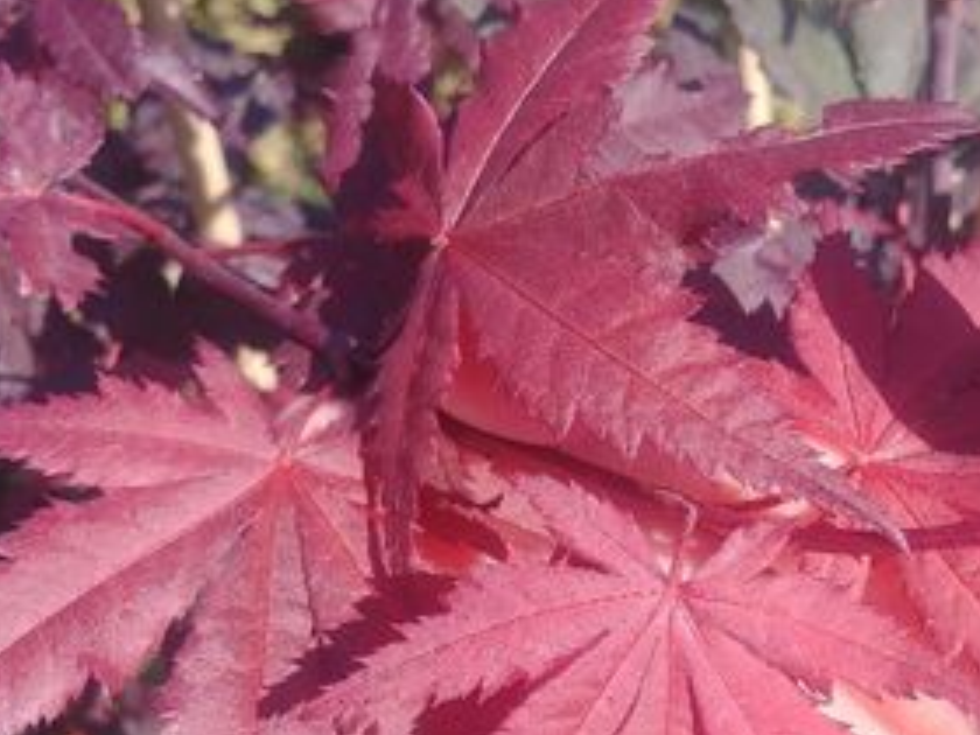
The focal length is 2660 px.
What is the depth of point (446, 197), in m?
0.357
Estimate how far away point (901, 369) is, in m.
0.383
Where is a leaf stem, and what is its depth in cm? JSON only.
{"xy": [211, 271], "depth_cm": 36.3}
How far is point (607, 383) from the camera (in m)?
0.332
